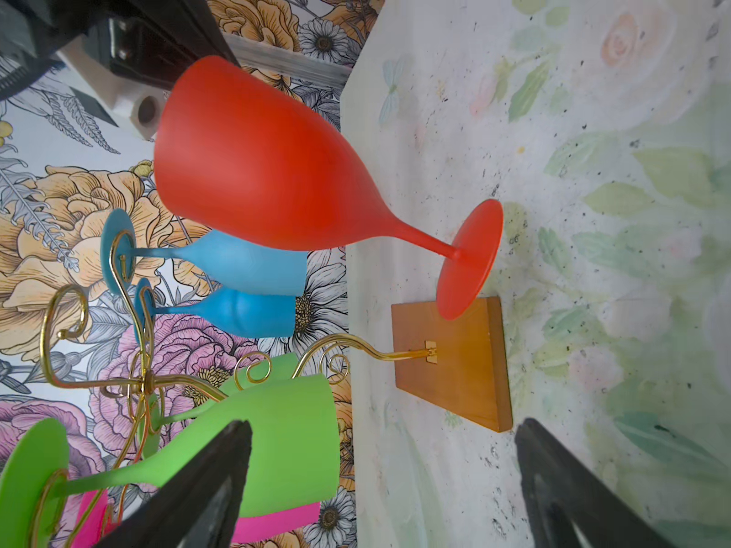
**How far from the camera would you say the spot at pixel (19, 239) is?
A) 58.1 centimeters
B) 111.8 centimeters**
A

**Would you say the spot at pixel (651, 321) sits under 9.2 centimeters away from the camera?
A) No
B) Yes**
A

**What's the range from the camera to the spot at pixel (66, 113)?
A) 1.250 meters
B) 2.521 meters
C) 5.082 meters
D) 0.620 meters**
D

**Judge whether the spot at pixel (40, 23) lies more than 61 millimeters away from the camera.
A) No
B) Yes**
B

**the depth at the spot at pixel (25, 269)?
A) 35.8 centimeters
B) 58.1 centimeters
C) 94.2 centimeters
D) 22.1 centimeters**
B

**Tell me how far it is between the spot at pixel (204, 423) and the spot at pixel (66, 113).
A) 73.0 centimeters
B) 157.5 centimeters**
A

